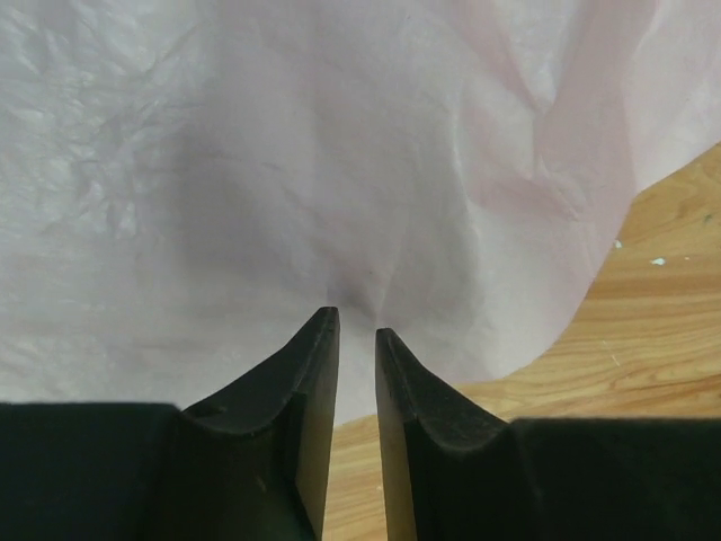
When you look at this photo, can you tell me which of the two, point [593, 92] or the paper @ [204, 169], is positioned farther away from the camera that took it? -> Point [593, 92]
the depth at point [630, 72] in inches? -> 6.4 inches
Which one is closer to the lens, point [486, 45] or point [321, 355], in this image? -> Point [321, 355]
